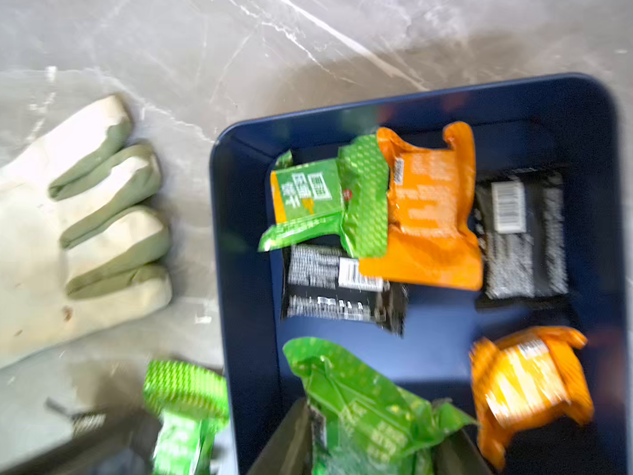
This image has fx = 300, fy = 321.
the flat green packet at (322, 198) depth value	17.6 cm
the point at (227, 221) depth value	16.9 cm
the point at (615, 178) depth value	10.4 cm
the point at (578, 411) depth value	13.9 cm
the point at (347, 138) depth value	18.5 cm
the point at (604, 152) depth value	11.2 cm
